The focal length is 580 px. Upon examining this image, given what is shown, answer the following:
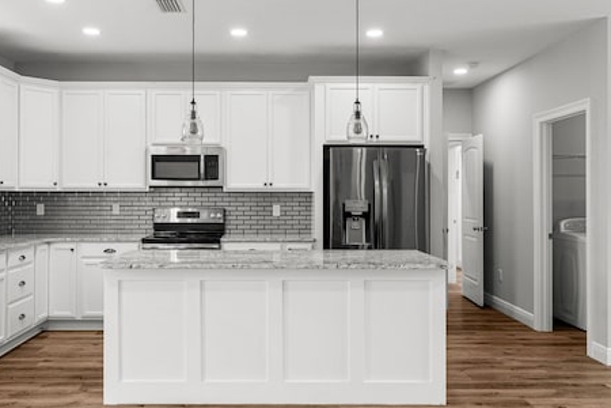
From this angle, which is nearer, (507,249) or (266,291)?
(266,291)

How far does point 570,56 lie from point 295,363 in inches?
141

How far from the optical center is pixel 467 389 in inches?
154

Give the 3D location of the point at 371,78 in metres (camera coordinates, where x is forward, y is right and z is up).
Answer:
(5.57, 0.62, 1.20)

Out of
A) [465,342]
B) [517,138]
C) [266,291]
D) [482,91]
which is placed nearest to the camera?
[266,291]

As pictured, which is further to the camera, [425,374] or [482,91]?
[482,91]

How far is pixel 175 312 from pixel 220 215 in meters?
2.61

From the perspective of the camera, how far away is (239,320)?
11.5 feet

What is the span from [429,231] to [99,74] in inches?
148

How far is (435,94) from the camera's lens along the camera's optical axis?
5.65m

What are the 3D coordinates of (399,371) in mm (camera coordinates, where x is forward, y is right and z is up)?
(3554, 561, -1001)

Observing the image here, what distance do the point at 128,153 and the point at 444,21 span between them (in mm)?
3210

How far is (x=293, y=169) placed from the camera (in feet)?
19.1

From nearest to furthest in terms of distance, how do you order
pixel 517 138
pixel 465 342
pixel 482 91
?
pixel 465 342
pixel 517 138
pixel 482 91

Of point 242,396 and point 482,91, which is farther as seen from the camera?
point 482,91

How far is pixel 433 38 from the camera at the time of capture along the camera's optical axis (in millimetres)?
5197

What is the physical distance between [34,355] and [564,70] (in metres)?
5.07

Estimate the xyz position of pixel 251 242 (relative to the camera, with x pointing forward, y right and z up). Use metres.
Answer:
(5.56, -0.51, -0.37)

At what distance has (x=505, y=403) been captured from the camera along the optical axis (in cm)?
367

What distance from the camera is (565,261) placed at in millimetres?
5925

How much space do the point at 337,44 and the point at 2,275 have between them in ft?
11.4

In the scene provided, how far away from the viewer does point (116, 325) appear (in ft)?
11.3

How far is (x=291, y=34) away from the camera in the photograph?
5.04 metres
